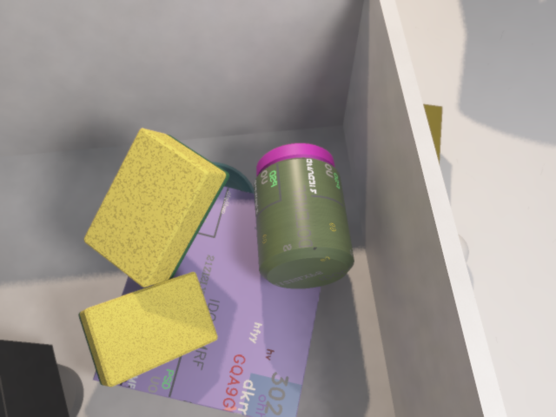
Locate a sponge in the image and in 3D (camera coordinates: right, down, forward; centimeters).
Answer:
(155,208), at (-9.1, 0.0, 36.1)

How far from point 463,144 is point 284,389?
34.0 cm

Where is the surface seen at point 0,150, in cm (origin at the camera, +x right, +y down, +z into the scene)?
(-31.4, -6.5, 55.4)

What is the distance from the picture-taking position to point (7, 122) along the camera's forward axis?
0.510 m

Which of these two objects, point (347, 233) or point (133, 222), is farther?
point (347, 233)

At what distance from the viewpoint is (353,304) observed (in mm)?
483

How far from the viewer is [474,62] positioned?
611mm

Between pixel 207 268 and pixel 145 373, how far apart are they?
0.333 ft

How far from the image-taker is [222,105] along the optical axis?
1.698 ft

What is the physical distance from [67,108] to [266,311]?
0.944 ft

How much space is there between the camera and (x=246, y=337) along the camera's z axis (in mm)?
426

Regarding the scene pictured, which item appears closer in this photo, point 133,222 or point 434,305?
point 434,305

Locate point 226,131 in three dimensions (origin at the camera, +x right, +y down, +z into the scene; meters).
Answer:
(-0.059, -0.088, 0.562)

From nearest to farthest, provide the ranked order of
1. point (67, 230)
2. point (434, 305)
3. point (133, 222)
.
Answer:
point (434, 305)
point (133, 222)
point (67, 230)

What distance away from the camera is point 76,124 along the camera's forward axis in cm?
52.4

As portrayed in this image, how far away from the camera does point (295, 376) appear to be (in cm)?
42.0

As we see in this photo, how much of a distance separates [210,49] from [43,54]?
14.5cm

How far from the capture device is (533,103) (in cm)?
58.2
